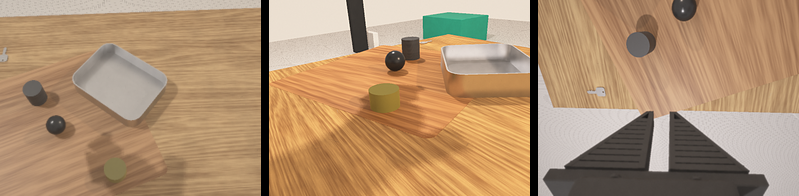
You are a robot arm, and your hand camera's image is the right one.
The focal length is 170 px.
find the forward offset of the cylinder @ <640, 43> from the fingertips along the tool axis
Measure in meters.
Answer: 0.210 m
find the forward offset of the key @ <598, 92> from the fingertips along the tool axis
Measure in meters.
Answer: 0.253 m
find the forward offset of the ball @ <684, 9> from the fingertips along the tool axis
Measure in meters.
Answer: 0.214 m
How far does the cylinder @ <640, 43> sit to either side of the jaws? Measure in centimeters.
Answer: Left by 4.8 cm
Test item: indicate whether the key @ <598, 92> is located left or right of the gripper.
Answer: Left
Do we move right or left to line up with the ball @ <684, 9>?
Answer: Right
